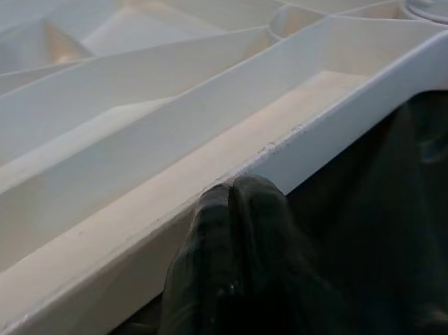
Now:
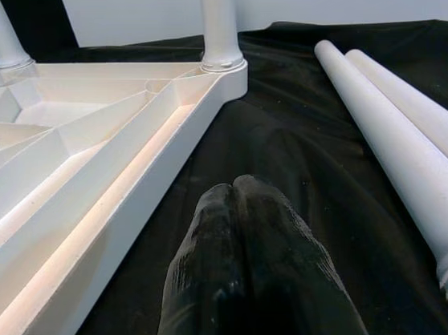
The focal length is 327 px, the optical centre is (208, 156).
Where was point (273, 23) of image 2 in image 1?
out of view
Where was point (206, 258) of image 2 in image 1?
on the gripper
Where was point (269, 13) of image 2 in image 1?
out of view
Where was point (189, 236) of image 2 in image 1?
on the gripper
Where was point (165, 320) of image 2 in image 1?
on the gripper
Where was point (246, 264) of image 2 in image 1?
on the gripper
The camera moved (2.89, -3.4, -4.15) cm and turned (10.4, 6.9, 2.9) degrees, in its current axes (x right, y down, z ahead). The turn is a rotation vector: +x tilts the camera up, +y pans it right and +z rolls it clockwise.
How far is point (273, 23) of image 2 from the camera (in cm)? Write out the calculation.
In image 1: out of view, so can't triangulate
Estimated depth ≈ 54.9 cm
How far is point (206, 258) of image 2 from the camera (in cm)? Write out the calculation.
In image 1: it moves with the camera, so can't triangulate
Estimated depth ≈ 6.1 cm
